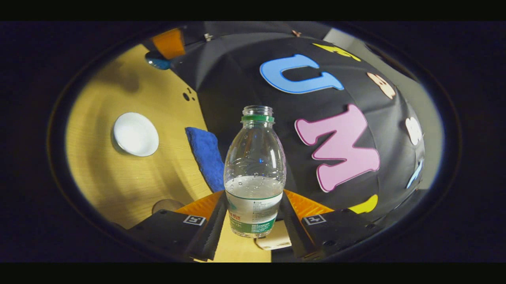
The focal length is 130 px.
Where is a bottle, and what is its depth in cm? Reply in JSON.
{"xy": [255, 162], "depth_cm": 10.9}
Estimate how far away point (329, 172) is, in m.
0.46
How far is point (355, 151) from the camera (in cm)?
42.3
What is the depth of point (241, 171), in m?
0.11
